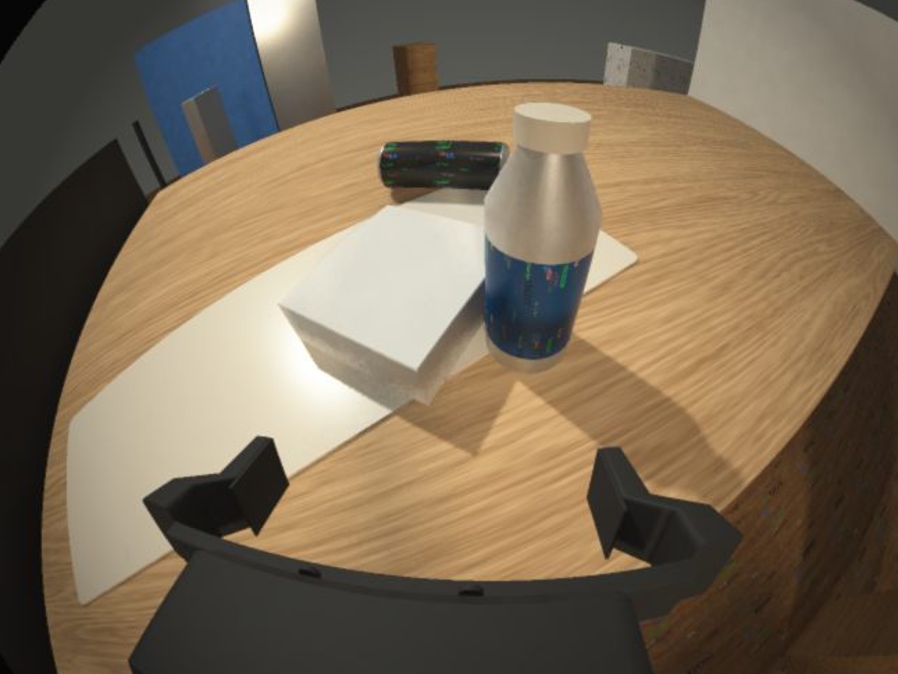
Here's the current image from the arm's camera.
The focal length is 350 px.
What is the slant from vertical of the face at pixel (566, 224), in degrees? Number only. 26
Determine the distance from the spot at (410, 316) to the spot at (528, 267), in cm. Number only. 7.6
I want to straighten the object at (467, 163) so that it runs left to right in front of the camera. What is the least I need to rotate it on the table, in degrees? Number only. 13
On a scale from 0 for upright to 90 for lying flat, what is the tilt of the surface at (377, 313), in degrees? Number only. 90
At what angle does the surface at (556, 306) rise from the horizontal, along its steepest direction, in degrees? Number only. 90
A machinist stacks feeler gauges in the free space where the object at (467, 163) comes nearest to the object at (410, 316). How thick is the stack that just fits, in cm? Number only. 8.1
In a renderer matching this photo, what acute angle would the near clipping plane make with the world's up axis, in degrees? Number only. 51
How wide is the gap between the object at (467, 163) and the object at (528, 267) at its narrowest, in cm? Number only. 15.2
